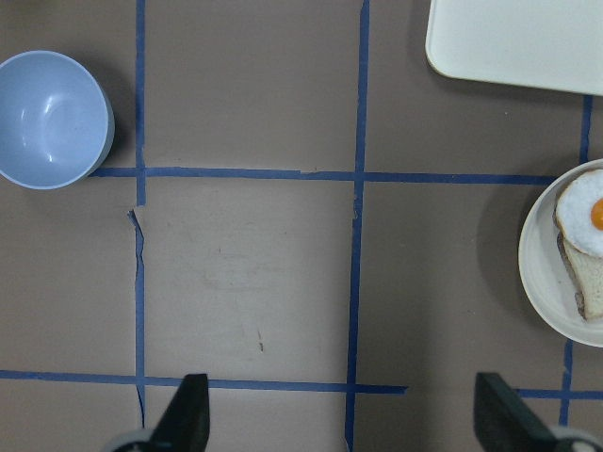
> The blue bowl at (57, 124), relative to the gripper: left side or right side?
left
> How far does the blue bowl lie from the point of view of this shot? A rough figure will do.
47 cm
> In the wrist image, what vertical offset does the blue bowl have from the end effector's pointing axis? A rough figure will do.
up by 13 cm
